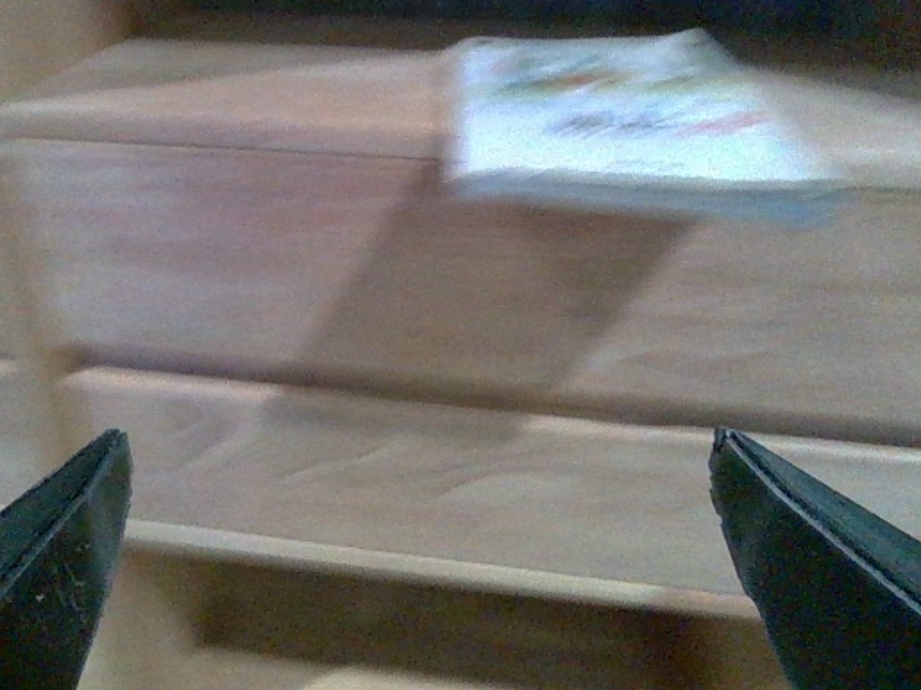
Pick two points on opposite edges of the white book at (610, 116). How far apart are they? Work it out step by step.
Real span ≈ 14.5 cm
Endpoints: (451, 106), (788, 129)
Apparent span = √((788 - 451)² + (129 - 106)²) = 338 px
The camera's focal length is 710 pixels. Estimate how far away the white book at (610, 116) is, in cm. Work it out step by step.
Distance from the camera = focal length × real span / apparent span = 710 × 14.5 / 338 = 30.5 cm
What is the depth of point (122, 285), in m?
0.412
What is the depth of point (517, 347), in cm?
39.7
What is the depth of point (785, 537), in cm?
8.5
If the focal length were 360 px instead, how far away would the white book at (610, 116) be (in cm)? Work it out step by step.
Distance from the camera = focal length × real span / apparent span = 360 × 14.5 / 338 = 15.4 cm
